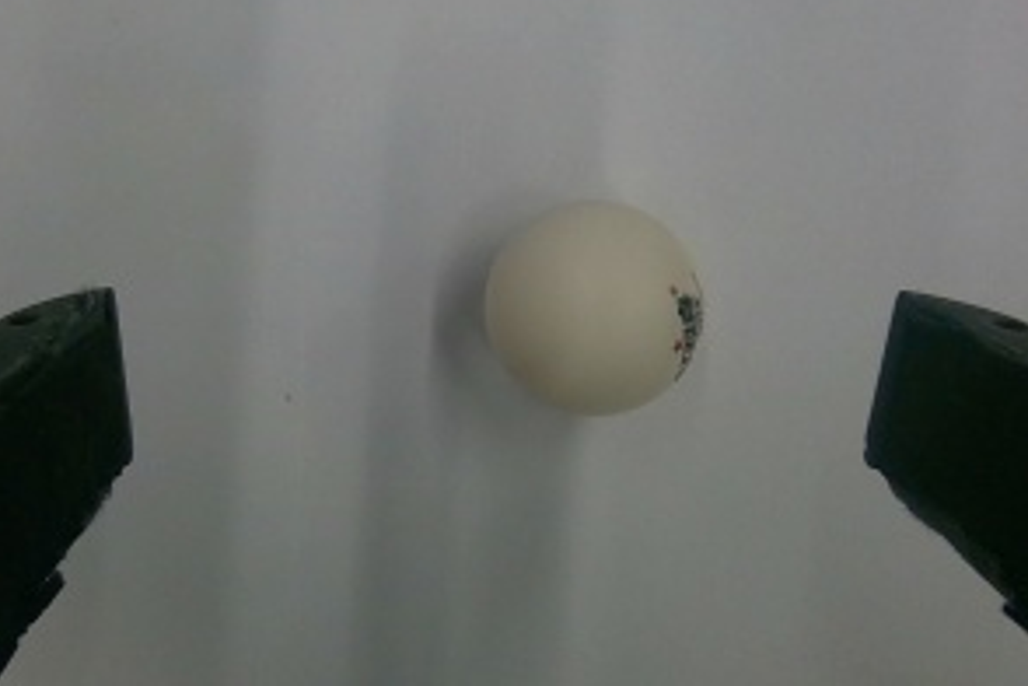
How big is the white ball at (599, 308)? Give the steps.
Physical span: about 3.7 cm
Endpoints: (487, 308), (701, 308)
Span in pixels = 701 - 487 = 214 px
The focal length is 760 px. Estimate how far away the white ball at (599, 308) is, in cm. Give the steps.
Depth = focal length * physical span / span in pixels = 760 * 3.7 / 214 = 13.1 cm
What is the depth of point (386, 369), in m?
0.17
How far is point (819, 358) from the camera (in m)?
0.17
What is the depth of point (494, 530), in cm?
16.9
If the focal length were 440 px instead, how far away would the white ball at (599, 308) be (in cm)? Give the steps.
Depth = focal length * physical span / span in pixels = 440 * 3.7 / 214 = 7.6 cm
